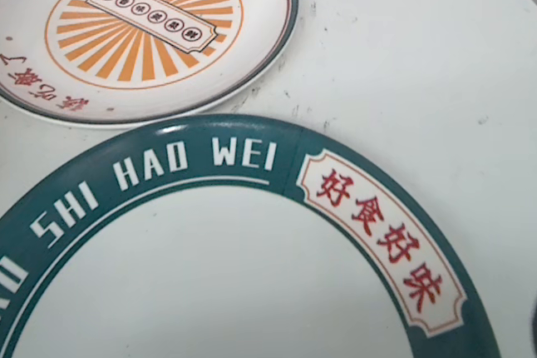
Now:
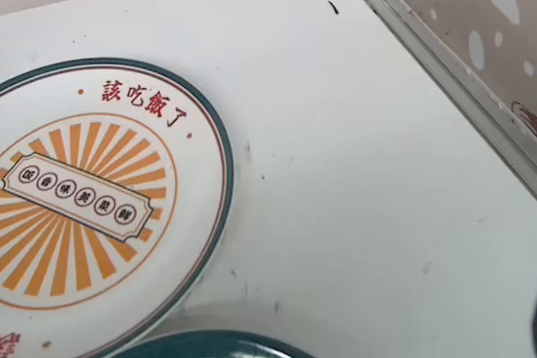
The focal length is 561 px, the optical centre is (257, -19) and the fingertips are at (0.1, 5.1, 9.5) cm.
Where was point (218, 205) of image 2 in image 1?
[278, 36]
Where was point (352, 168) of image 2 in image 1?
[416, 34]
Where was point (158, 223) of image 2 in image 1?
[221, 44]
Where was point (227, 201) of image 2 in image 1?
[287, 34]
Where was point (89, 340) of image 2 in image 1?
[148, 110]
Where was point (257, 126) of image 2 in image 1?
out of view
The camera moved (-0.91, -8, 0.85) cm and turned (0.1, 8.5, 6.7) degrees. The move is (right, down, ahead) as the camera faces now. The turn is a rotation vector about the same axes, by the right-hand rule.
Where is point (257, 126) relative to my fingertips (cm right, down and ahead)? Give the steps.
Match in image 1: out of view, so can't triangulate
Depth by eye ≈ 35.1 cm
Right of the camera ≈ 0.0 cm
Down from the camera ≈ 8.5 cm
From the fingertips = (right, down, depth) - fingertips = (0.0, 8.5, 35.1) - (0.1, 5.1, 9.5) = (-0.1, 3.4, 25.6) cm
Between the fingers? no
